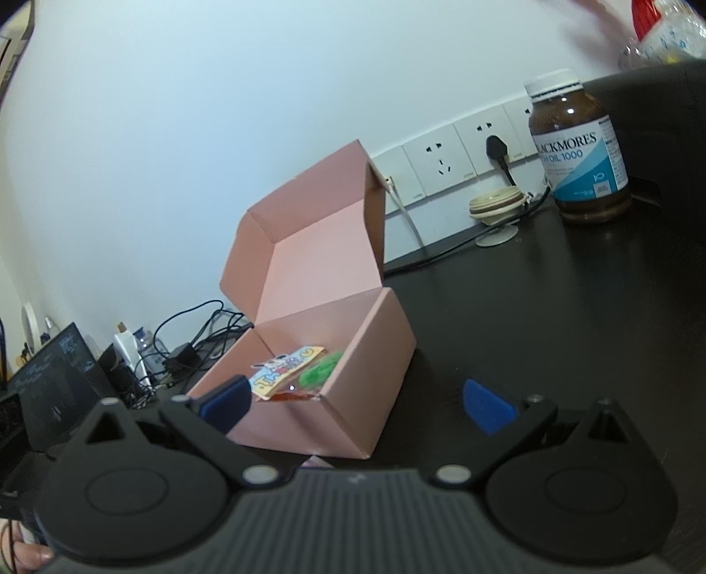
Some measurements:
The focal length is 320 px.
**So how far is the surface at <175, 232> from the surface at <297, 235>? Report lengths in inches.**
Close to 15.6 in.

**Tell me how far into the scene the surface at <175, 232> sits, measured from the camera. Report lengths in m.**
It's about 0.604 m away.

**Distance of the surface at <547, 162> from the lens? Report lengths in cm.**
About 28.5 cm from the camera.

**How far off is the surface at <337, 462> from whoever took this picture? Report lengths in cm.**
Around 19.2 cm.

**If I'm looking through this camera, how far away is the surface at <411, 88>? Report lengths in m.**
About 0.413 m.

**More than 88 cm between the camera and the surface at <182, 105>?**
No

